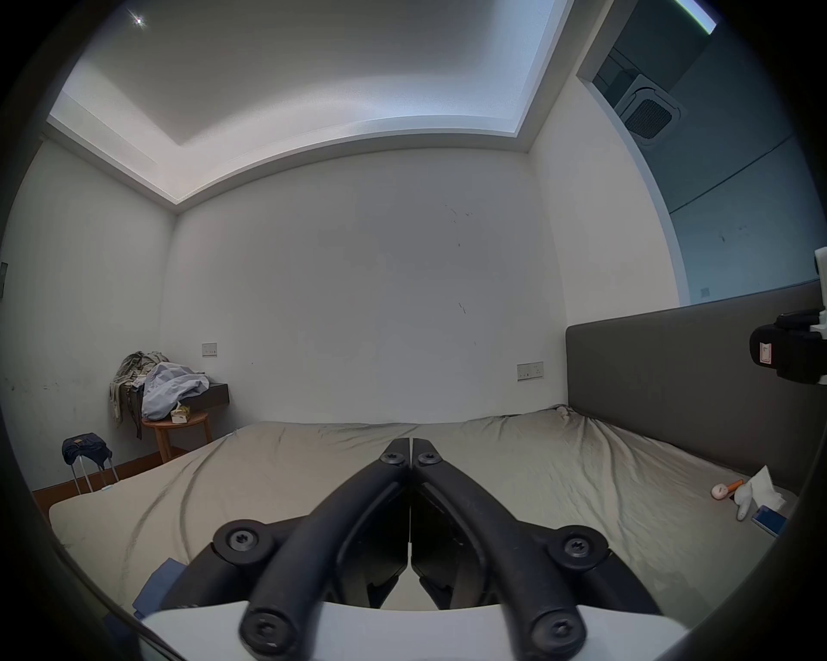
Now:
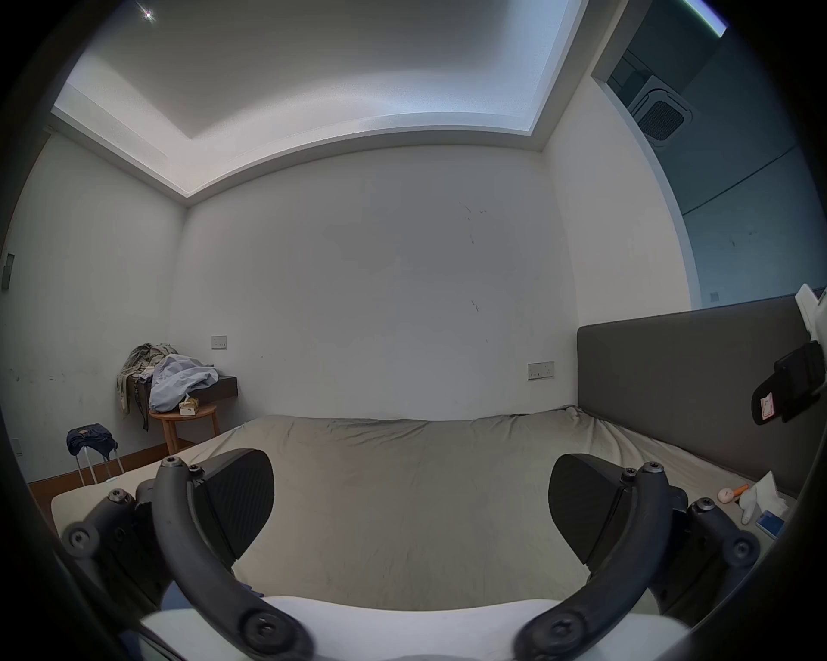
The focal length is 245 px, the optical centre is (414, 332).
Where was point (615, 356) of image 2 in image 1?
[604, 354]
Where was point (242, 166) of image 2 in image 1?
[231, 172]
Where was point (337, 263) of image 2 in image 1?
[325, 268]
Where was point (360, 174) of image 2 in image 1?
[348, 178]
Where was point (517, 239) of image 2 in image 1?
[504, 240]
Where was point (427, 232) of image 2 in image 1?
[414, 236]
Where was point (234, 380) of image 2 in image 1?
[225, 387]
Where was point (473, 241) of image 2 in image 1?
[460, 244]
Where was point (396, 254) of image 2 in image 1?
[384, 258]
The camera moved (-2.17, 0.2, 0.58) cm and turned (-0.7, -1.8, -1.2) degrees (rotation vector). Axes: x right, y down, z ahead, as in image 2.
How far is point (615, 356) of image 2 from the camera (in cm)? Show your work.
Match in image 1: (604, 354)
Lens distortion: too large to triangulate
Estimated depth ≈ 91.2 cm
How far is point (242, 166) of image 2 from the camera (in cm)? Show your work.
Match in image 1: (231, 172)
Lens distortion: too large to triangulate
Estimated depth ≈ 137.4 cm
